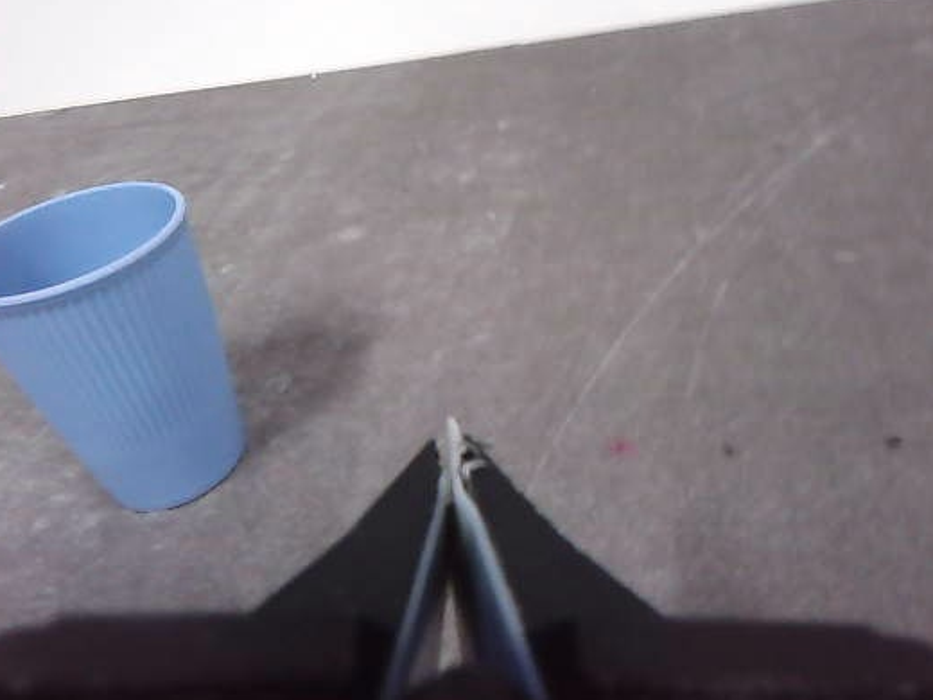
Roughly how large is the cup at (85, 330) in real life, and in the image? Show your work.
Real span ≈ 12.0 cm
Endpoints: (51, 200), (133, 509)
Apparent span = √((133 − 51)² + (509 − 200)²) = 320 px
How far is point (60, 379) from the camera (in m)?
0.264
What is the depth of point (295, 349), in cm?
38.6
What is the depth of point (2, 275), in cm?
28.1
